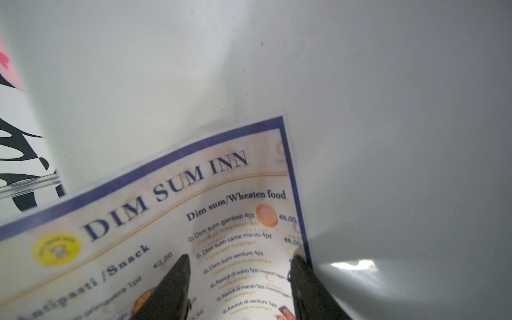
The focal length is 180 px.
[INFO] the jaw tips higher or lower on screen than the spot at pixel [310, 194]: Lower.
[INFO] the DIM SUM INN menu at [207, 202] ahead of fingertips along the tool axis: 1.6 cm.
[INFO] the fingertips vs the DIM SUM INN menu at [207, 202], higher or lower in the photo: Lower.
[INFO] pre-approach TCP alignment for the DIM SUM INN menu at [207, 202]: 2.2 cm to the left, then 2.5 cm up.
